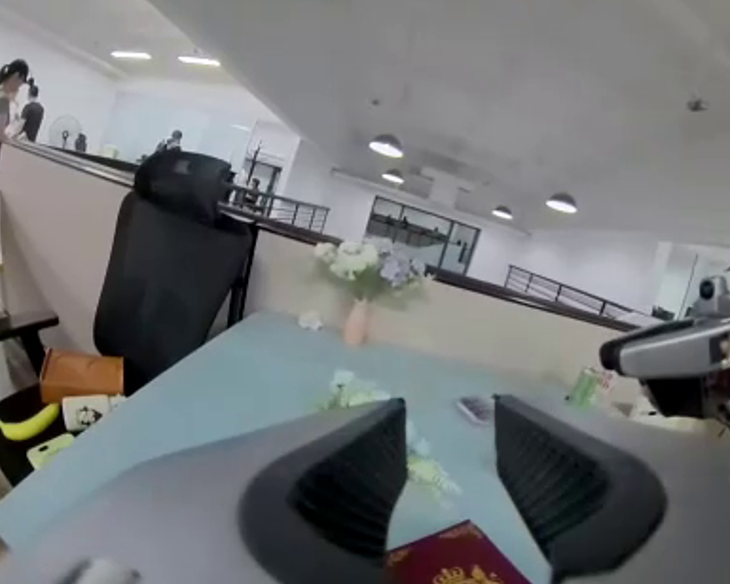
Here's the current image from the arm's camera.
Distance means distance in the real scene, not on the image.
The point at (666,194) and the point at (327,67) sit about 16.1 ft from each other.
In this image, the depth of the point at (310,23) is roughly 7.6 ft.
The distance between the lens and the point at (666,194) is 7.5 ft.
The distance from the camera to the point at (490,203) comes out to 19.0 ft.
